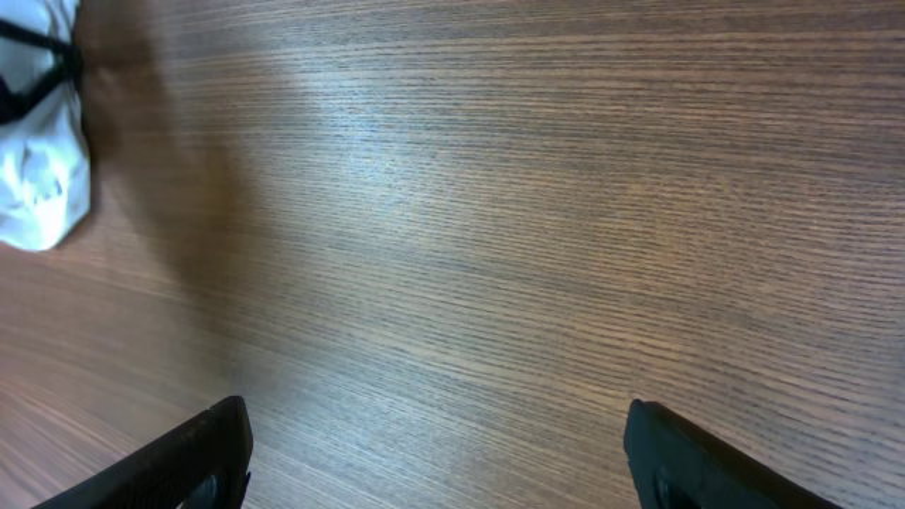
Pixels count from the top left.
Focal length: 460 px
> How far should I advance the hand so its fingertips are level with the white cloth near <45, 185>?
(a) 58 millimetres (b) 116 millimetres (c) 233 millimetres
c
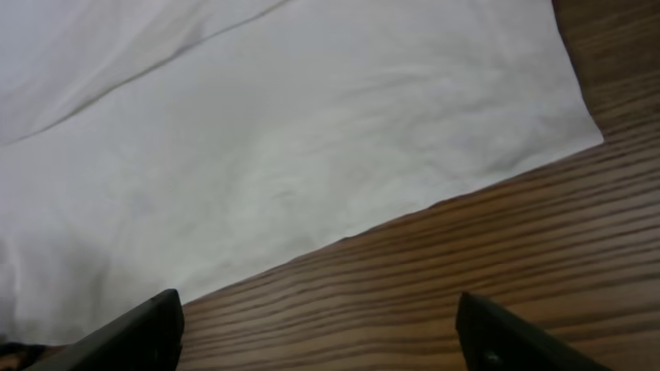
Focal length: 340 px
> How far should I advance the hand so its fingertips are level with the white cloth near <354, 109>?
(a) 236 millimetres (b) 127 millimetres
b
